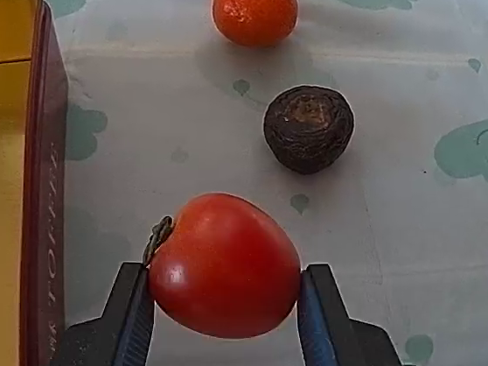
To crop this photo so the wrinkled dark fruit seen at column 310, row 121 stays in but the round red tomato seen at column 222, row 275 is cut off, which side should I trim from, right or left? left
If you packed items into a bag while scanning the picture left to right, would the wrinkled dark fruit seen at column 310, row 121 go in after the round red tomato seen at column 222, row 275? yes
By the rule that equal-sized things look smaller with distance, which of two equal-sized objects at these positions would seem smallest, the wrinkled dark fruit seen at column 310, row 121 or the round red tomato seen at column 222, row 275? the wrinkled dark fruit
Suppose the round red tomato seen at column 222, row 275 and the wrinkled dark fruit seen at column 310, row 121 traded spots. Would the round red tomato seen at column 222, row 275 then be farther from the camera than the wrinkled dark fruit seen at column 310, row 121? yes
